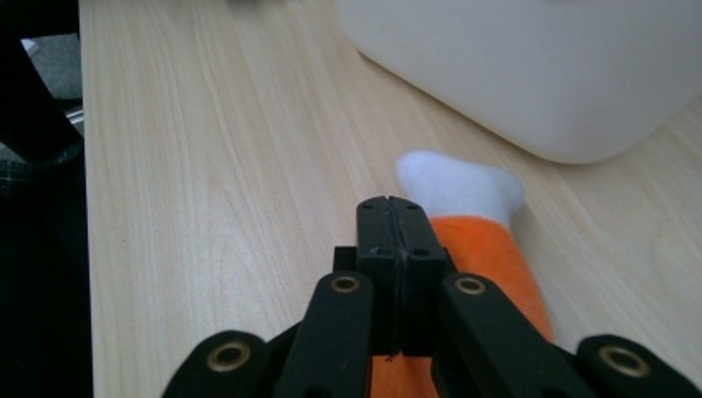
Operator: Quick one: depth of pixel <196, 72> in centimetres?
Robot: 22.3 cm
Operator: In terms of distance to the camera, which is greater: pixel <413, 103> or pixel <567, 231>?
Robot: Pixel <413, 103>
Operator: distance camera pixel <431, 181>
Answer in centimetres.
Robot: 14.3 cm
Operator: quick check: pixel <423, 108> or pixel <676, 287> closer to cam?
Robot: Pixel <676, 287>
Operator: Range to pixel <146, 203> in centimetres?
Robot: 18.7 cm
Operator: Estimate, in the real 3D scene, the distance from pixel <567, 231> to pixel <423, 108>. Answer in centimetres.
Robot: 9.2 cm
